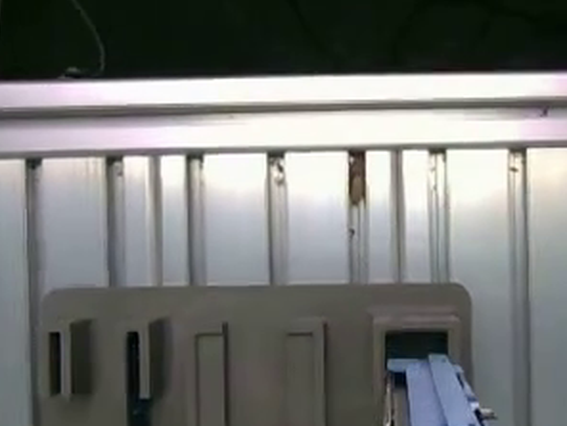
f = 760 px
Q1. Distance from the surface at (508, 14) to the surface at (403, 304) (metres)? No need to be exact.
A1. roughly 0.93 metres

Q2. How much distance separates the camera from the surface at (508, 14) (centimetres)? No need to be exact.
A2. 117 centimetres from the camera.

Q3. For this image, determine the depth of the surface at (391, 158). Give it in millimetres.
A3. Maybe 375 millimetres.

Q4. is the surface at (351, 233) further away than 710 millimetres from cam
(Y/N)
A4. N.

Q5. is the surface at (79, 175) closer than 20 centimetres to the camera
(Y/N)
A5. N.

